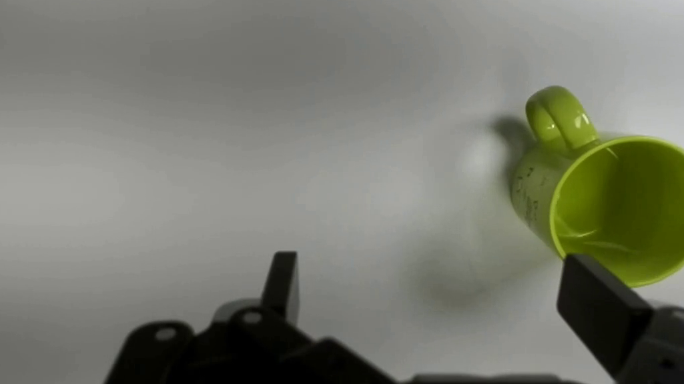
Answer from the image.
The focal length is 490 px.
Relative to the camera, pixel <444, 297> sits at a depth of 0.389 m.
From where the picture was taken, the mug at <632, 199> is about 0.319 m away.
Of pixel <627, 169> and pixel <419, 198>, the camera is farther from pixel <419, 198>.
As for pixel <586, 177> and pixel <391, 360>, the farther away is pixel <391, 360>.
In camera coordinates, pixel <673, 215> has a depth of 0.285 m.
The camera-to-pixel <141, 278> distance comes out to 0.416 m.
